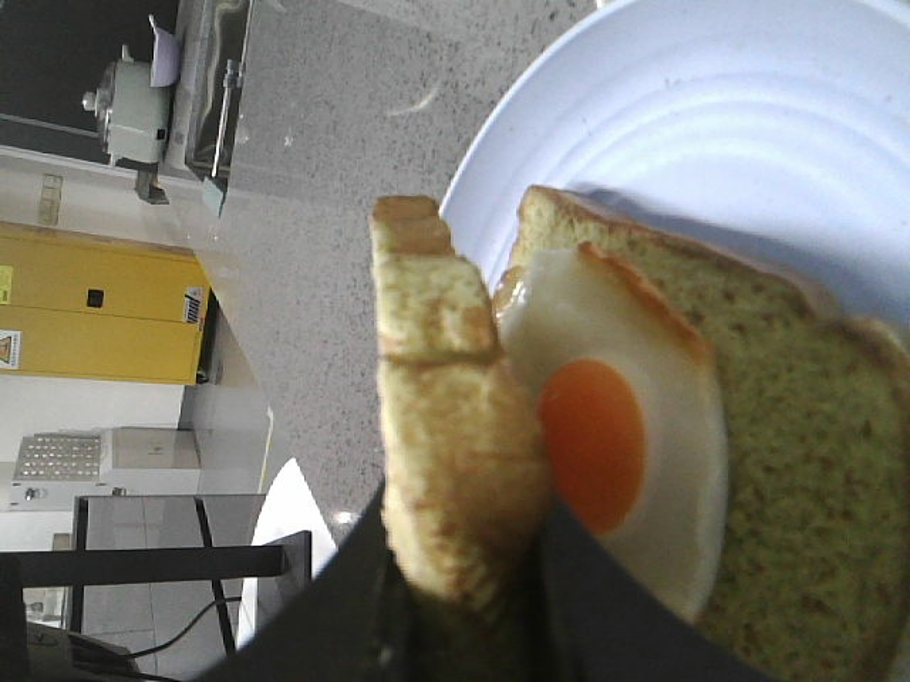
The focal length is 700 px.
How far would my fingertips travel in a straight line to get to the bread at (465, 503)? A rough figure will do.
4 cm
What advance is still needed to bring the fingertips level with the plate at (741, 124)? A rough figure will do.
7 cm
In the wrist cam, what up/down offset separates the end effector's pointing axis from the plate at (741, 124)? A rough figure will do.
up by 6 cm
